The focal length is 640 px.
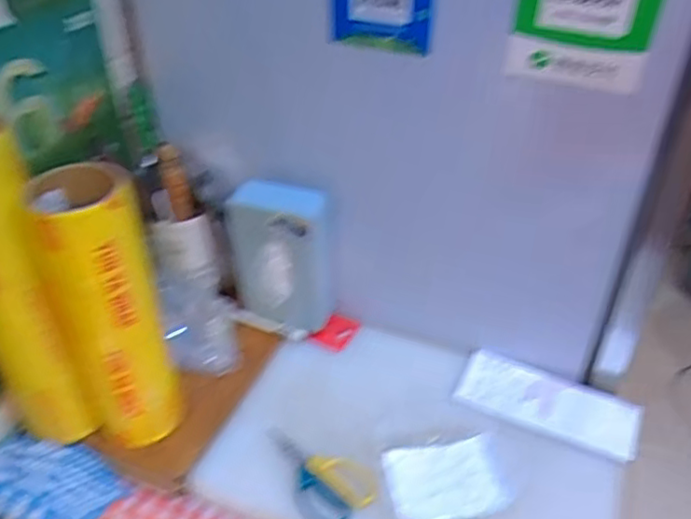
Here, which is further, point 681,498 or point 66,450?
point 681,498

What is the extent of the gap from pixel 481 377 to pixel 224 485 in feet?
1.147

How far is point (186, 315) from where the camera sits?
0.801 metres

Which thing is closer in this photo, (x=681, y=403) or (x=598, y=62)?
(x=598, y=62)

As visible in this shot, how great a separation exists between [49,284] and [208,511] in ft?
0.999

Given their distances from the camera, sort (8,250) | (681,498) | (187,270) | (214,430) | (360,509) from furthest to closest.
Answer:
(681,498)
(187,270)
(214,430)
(360,509)
(8,250)

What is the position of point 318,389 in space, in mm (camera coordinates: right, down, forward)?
(-35, 167, 817)

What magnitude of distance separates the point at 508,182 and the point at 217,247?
1.264ft

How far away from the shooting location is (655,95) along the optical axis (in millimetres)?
620

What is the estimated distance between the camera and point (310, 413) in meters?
0.786

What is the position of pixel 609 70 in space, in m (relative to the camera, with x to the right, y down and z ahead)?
(0.244, -0.175, 0.589)

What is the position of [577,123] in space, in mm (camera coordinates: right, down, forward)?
(244, -143, 669)

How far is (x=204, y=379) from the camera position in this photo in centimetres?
80.0

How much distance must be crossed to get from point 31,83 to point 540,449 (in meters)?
0.698

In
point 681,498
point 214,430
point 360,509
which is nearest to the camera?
point 360,509

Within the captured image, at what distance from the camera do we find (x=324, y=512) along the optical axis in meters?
0.674

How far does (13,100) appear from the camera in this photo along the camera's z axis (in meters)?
0.650

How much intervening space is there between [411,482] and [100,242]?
0.417m

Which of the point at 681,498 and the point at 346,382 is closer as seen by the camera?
the point at 346,382

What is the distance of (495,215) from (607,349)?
0.231m

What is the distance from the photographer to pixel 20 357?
647mm

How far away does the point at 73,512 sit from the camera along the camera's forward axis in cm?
70.6

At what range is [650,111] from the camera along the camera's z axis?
640mm
